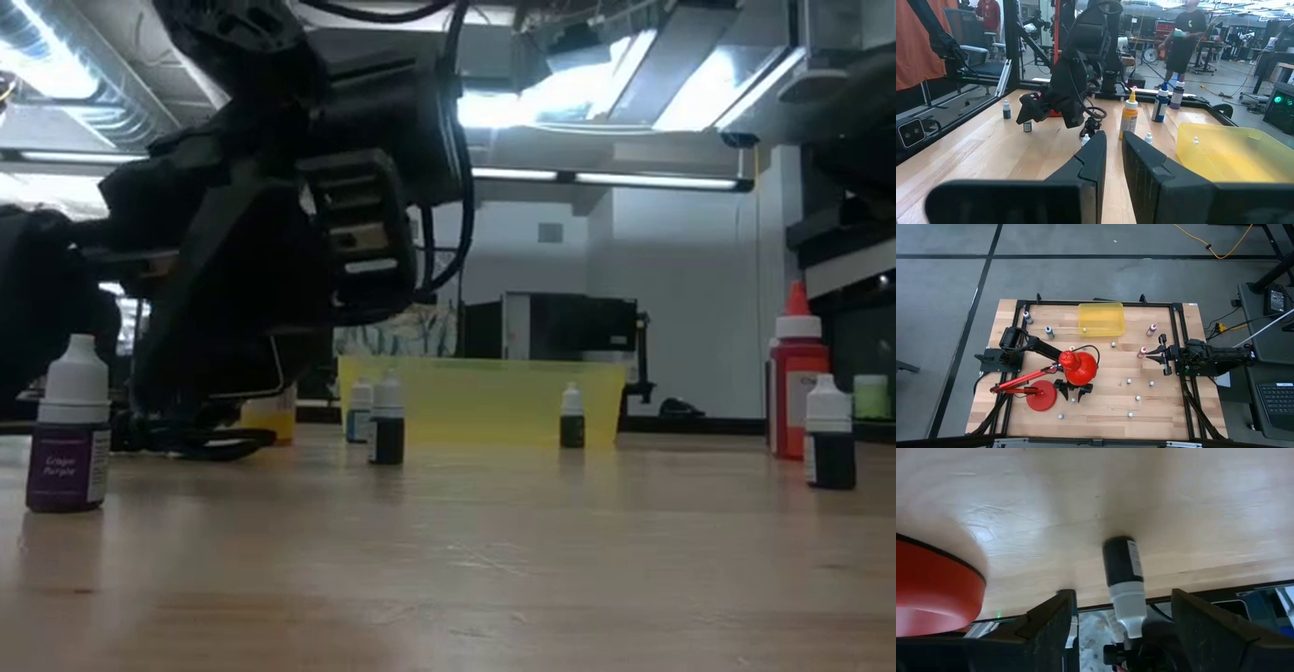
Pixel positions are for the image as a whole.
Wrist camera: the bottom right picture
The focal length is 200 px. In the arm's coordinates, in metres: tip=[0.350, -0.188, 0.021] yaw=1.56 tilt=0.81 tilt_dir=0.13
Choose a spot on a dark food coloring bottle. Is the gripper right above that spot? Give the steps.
Dark food coloring bottle: pixel (1121, 569)
Where the gripper would land: (1106, 552)
Gap right in the picture ≈ 0.003 m
Gap up in the picture ≈ 0.019 m, ignoring height (the point only appears below the landing spot because of the viewpoint)
Picture right, in the arm's axes = (cos(yaw), sin(yaw)) = (cos(1.56), sin(1.56)) = (0.011, 1.000)
Picture up, in the arm's axes = (-sin(yaw), cos(yaw)) = (-1.000, 0.011)
Move = gap right · picture right + gap up · picture up = 0.003 · (0.011, 1.000) + 0.019 · (-1.000, 0.011) = (-0.019, 0.003) m
New position = tip + move = (0.350, -0.188) + (-0.019, 0.003) = (0.331, -0.185) m
Distance to move = √((-0.019)² + 0.003²) = 0.019 m
Lined up (within 0.02 m)? 0.019 < 0.02, so yes
